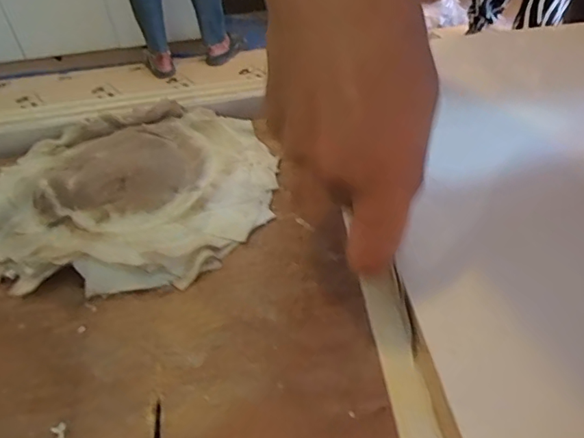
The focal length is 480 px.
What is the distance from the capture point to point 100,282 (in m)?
0.26

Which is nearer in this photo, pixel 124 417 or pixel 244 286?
pixel 124 417

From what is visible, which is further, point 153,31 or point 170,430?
point 153,31

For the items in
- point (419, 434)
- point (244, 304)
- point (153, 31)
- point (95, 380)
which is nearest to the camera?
point (419, 434)

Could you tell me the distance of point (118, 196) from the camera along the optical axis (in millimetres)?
295

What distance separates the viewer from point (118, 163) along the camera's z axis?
0.32 metres

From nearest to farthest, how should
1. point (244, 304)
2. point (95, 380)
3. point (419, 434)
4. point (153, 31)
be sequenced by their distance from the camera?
point (419, 434)
point (95, 380)
point (244, 304)
point (153, 31)

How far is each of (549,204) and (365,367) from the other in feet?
0.43

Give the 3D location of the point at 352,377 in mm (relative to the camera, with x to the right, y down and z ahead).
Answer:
(28, 73, 222)

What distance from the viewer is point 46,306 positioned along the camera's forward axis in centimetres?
25.9

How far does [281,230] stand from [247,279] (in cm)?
4.1

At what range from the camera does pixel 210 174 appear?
0.32 metres

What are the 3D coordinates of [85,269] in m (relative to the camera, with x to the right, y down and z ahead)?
(-0.109, 0.026, 0.256)

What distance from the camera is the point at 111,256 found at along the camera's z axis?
0.26m

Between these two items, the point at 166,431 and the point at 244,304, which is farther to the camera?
the point at 244,304

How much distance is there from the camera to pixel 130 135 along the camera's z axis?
1.120 ft

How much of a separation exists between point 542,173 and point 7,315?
303 mm

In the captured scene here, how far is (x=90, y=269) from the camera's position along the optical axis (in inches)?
10.09

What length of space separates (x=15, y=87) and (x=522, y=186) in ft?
6.44

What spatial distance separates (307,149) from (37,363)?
165 millimetres

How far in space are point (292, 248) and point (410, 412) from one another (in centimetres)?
11.1

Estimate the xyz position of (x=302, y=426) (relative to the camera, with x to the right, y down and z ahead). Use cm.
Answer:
(0.4, 8.9, 20.7)

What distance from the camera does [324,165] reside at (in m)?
0.21
